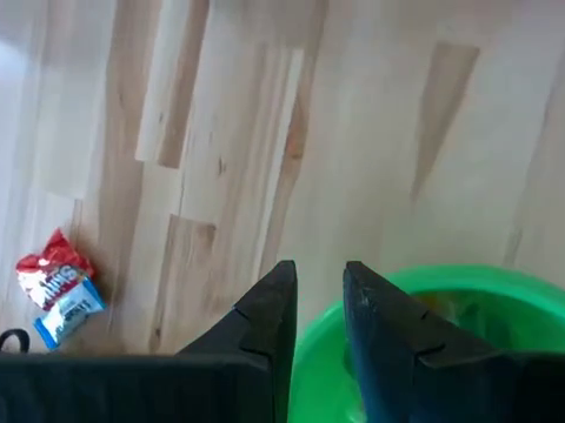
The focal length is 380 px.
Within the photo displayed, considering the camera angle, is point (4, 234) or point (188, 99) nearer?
point (188, 99)

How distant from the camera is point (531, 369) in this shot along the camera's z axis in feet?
0.12

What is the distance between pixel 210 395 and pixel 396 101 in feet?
0.93

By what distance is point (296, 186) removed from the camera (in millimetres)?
306

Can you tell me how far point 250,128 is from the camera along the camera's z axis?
0.31 meters

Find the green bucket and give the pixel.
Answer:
[510,314]

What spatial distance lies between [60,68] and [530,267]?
428 mm

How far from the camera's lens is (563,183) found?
262 millimetres

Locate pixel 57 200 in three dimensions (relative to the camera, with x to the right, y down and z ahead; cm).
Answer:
(-21.3, -1.1, 36.1)

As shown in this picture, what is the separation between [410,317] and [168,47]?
32.4 centimetres

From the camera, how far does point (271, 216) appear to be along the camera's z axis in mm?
312

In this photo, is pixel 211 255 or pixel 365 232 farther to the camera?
pixel 211 255

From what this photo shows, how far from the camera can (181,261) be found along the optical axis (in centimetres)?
33.3

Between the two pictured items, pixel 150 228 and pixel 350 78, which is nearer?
pixel 350 78

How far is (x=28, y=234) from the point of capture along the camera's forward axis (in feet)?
1.22

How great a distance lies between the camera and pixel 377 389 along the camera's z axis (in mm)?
76

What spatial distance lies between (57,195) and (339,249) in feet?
0.88

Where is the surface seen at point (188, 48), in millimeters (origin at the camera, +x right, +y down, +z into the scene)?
(-79, -137, 321)
